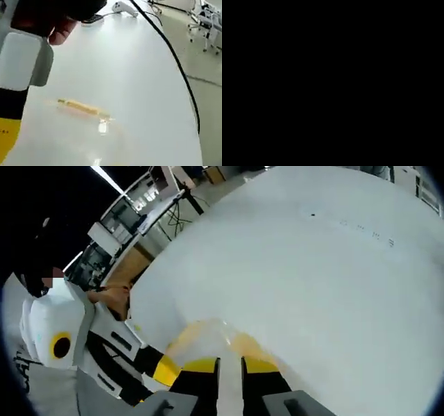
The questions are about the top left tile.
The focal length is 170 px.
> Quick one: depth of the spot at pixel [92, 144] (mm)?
232 mm.
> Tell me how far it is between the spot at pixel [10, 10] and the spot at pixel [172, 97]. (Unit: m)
0.328 m.
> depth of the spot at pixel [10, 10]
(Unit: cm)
7.7 cm.
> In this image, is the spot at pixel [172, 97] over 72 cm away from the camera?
No.
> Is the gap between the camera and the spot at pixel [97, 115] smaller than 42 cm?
Yes.
